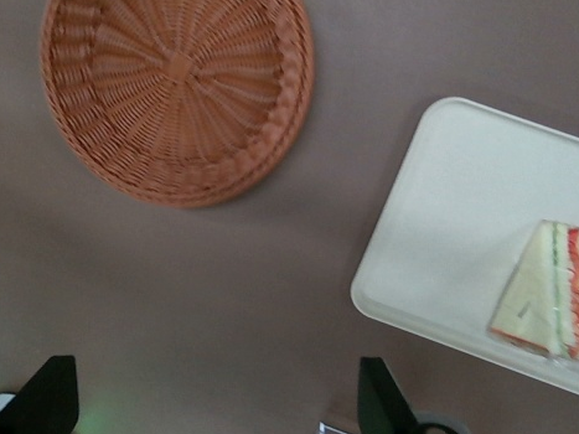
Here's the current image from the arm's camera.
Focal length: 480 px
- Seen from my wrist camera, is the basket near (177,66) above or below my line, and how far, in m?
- Up by 0.147 meters.
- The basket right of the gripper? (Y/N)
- N.
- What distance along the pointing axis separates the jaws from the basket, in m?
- ~0.397 meters.
